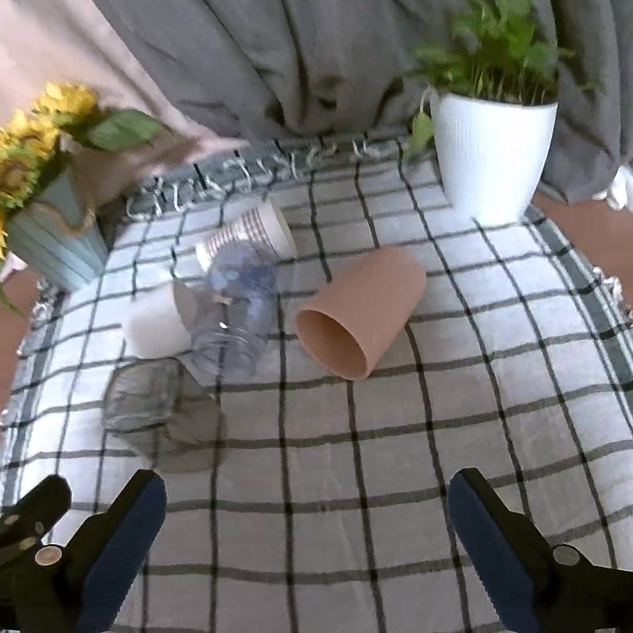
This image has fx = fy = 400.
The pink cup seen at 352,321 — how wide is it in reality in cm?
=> 6.4
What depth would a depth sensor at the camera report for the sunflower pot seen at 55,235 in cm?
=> 40.6
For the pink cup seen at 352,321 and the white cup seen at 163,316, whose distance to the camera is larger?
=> white cup
